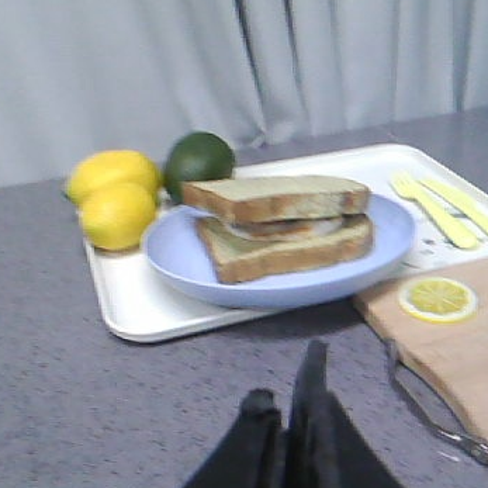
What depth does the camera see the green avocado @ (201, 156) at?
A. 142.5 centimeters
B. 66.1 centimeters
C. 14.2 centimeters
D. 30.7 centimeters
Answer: B
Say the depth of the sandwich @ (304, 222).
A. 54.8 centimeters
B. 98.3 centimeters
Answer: A
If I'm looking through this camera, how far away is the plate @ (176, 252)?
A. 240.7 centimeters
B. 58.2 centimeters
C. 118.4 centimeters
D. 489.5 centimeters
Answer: B
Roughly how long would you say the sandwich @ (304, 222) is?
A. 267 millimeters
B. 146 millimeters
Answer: B
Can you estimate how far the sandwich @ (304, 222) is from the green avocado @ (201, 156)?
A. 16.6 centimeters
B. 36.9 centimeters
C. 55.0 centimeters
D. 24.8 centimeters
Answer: A
